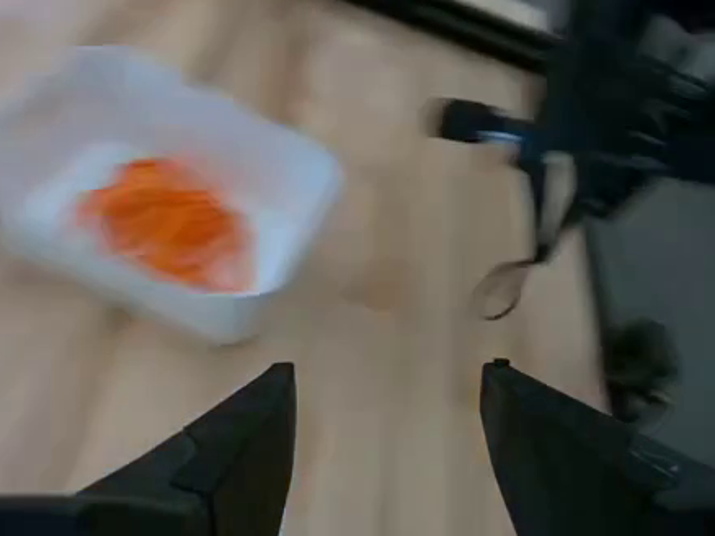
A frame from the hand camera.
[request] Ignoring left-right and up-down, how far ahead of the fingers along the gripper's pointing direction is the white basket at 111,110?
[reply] About 316 mm.
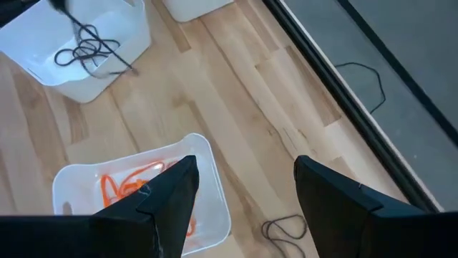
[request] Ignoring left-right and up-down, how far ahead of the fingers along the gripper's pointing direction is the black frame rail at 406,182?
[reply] About 220 mm.
